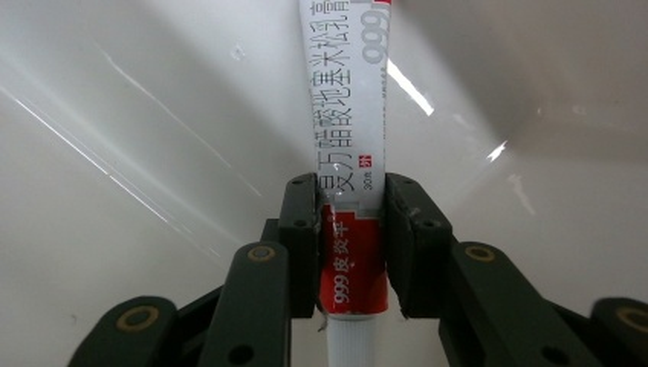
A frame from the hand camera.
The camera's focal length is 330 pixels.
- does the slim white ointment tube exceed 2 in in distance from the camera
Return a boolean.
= true
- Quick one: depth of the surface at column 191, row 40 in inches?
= 4.9
